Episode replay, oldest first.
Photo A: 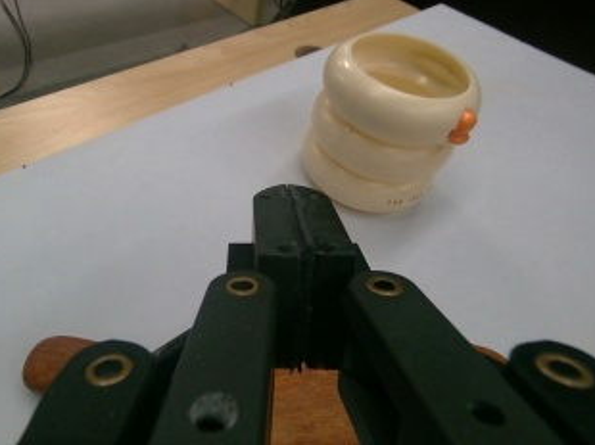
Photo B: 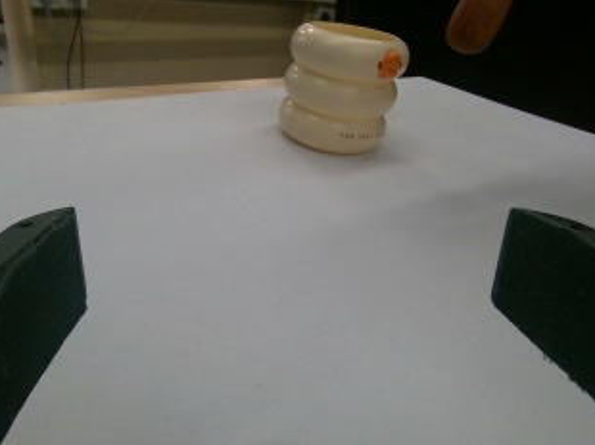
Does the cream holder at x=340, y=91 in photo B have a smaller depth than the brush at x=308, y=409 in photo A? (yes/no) No
